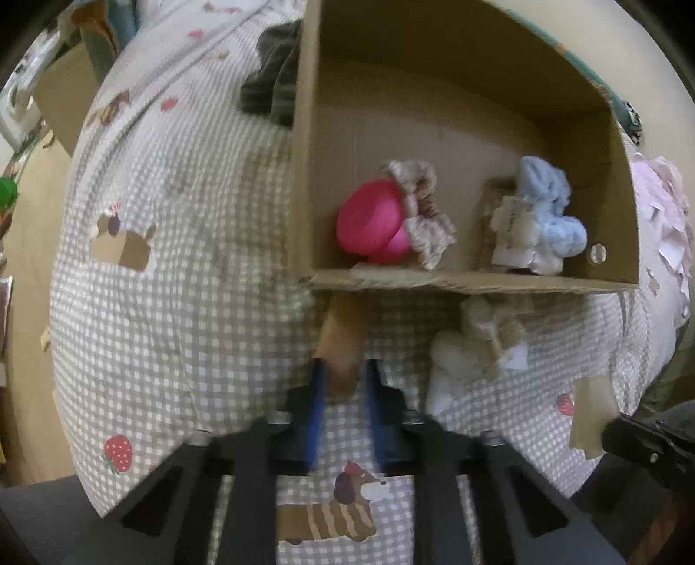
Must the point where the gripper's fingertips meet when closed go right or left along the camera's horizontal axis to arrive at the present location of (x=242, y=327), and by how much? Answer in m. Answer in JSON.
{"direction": "left", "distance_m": 0.050}

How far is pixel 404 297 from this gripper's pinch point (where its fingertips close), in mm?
52

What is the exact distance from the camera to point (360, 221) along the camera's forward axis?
0.448 feet

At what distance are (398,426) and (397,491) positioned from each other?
0.09 metres

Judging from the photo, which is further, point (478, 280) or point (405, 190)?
point (405, 190)

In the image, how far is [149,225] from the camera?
138 millimetres

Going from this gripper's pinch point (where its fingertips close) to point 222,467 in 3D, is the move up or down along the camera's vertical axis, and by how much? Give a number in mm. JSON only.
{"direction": "down", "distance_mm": 18}

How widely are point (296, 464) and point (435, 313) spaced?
0.12m

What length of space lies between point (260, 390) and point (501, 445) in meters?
0.11

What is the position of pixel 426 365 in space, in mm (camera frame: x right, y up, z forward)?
(47, -40, 146)

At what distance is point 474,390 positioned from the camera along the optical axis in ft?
0.49

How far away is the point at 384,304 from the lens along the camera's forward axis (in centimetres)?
14.7

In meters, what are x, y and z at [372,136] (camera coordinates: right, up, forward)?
(0.019, 0.113, 0.166)

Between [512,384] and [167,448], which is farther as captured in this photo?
[512,384]

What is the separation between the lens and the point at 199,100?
0.591 feet

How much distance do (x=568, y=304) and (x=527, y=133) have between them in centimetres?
18.1

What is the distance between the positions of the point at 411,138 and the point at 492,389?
188mm

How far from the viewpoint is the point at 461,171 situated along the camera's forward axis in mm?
180

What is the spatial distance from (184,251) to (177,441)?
4.34 inches

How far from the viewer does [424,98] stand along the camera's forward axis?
0.559 feet

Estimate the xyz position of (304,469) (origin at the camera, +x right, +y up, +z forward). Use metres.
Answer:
(-0.012, -0.051, 0.066)

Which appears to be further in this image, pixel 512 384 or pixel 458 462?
pixel 512 384

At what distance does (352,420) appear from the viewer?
13.3cm

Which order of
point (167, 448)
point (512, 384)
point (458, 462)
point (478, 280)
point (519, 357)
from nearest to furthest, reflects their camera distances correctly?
1. point (458, 462)
2. point (478, 280)
3. point (167, 448)
4. point (519, 357)
5. point (512, 384)

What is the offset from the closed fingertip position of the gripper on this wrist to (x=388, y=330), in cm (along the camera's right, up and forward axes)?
(2.4, 1.6, 1.4)

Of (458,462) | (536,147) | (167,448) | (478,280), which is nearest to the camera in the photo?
(458,462)

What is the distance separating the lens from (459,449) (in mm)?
65
